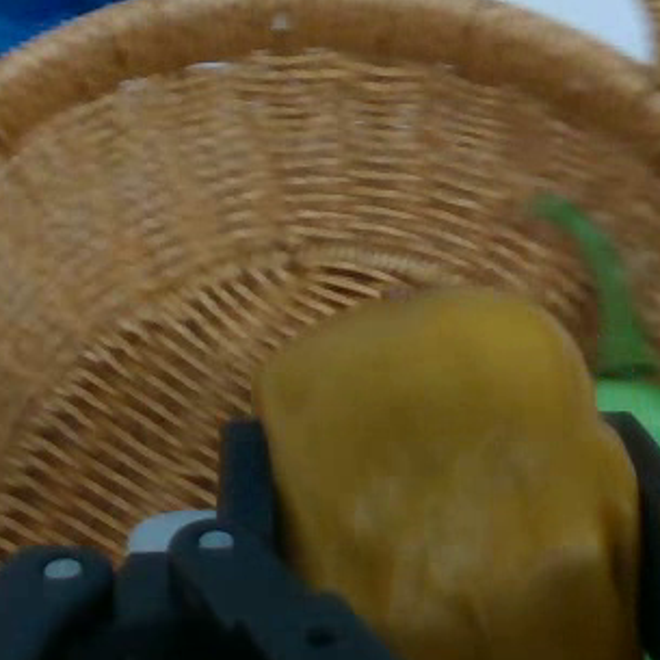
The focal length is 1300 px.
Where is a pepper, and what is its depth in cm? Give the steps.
Location: (459, 494)
Opposite edges: (285, 528), (630, 469)
Size in pixels = sqrt((630 - 285)^2 + (528 - 469)^2) = 350 px
Real size ≈ 4.4 cm
Distance from the camera = focal length * real size / size in pixels = 1300 * 4.4 / 350 = 16.3 cm
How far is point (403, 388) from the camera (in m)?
0.17
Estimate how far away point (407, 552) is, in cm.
15.6
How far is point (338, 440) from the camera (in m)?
0.17
